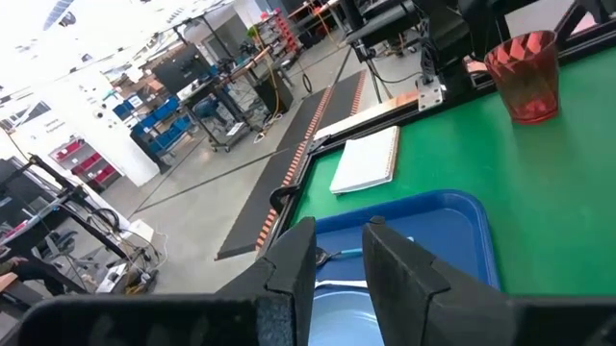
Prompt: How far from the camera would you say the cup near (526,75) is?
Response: 0.456 metres

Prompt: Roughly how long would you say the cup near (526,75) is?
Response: 0.144 metres

